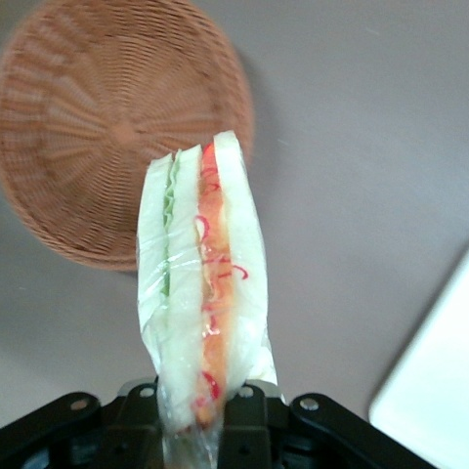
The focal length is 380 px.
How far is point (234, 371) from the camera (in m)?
0.117
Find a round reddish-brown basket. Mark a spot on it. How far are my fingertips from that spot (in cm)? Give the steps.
Where the fingertips would meet: pixel (208, 361), depth ≈ 16.3 cm
Round reddish-brown basket: pixel (108, 85), depth ≈ 42.7 cm
Forward = object depth - fingertip depth = 42.7 - 16.3 = 26.4 cm
Right of the fingertips ≈ -13.2 cm
Down from the fingertips ≈ -22.7 cm
Straight-line distance = √(forward² + right² + down²) = √(26.4² + (-13.2)² + (-22.7)²) = 37.2 cm
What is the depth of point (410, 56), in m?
0.382
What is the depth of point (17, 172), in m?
0.427
